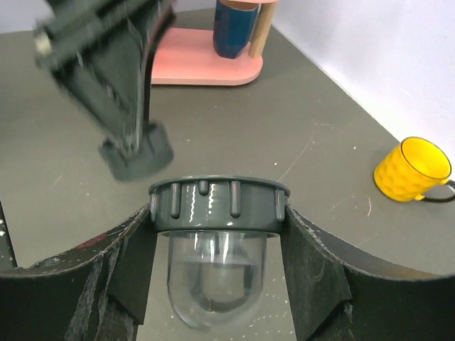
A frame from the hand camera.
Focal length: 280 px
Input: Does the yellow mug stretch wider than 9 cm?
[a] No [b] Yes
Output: b
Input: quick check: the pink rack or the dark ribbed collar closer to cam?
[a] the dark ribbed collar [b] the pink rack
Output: a
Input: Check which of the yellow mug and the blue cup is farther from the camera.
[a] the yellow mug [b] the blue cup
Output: b
